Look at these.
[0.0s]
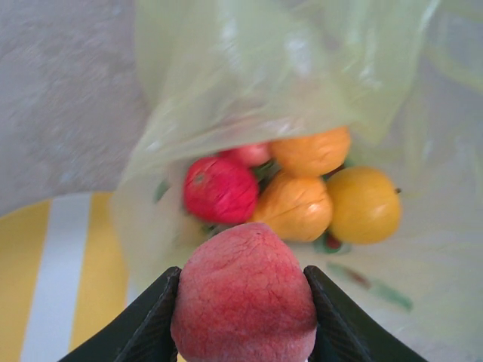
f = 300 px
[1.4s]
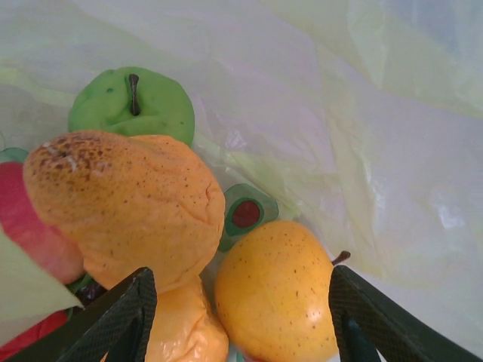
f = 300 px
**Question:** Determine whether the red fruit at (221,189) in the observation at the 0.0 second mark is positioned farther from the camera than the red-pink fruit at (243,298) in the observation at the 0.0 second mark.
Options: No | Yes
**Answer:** Yes

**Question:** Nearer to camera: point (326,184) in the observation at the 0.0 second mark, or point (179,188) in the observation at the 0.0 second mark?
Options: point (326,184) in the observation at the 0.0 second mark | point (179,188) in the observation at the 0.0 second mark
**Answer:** point (179,188) in the observation at the 0.0 second mark

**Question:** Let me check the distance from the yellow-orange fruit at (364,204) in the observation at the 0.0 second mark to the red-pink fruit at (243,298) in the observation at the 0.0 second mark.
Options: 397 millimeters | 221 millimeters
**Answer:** 221 millimeters

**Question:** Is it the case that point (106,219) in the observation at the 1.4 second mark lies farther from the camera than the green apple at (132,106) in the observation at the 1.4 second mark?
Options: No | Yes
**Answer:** No

